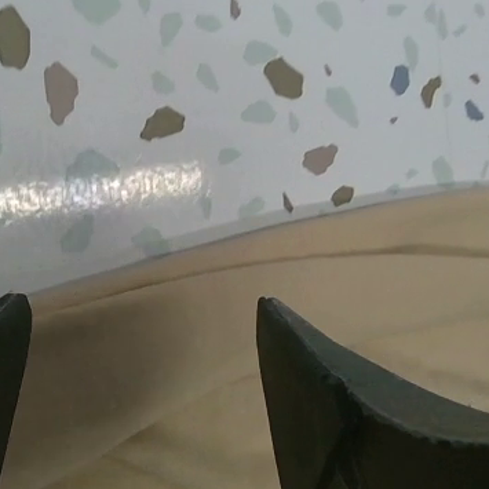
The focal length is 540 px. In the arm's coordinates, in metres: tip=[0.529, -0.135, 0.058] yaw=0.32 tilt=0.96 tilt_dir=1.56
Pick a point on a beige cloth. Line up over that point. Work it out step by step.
Beige cloth: at (467, 291)
Going straight down, the gripper lands at: (102, 297)
Gap right in the image ≈ 0.181 m
Gap up in the image ≈ -0.004 m
Image right, in the arm's axes = (cos(yaw), sin(yaw)) = (cos(0.32), sin(0.32)) = (0.949, 0.315)
Image up, in the arm's axes = (-sin(yaw), cos(yaw)) = (-0.315, 0.949)
Move = gap right · image right + gap up · image up = 0.181 · (0.949, 0.315) + (-0.004) · (-0.315, 0.949) = (0.173, 0.053) m
Goal = tip + move = (0.529, -0.135) + (0.173, 0.053) = (0.702, -0.082) m
Distance to move = √(0.173² + 0.053²) = 0.181 m
Lined up to begin with (within 0.02 m)? 0.181 ≥ 0.02, so no
